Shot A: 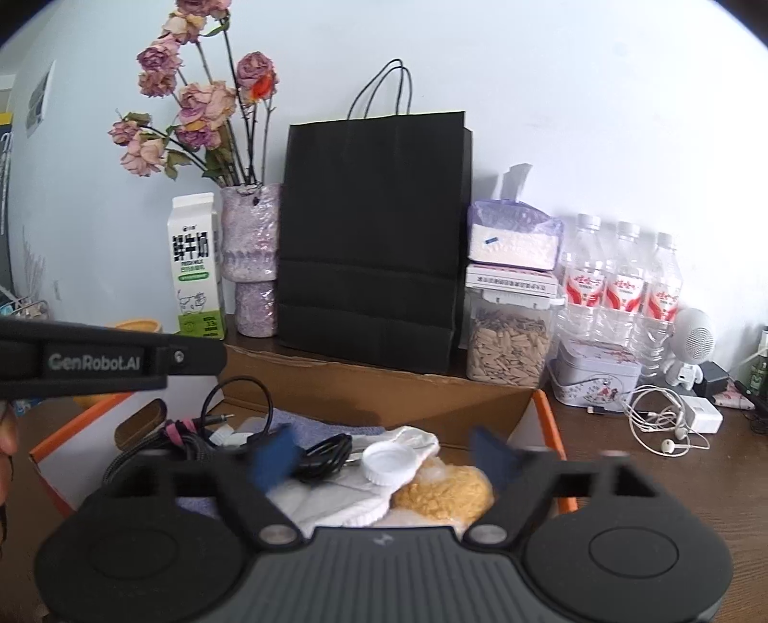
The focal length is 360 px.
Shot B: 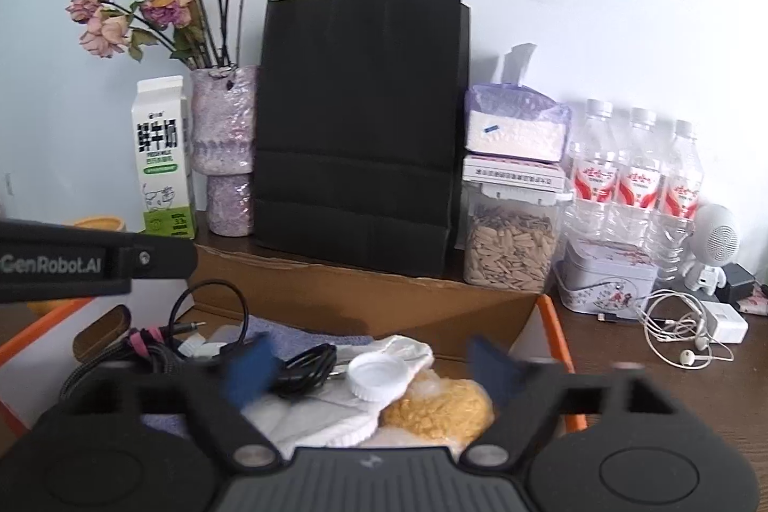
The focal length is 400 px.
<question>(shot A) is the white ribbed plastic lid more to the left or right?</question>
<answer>Right.</answer>
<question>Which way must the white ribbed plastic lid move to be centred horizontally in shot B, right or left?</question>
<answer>Left.</answer>
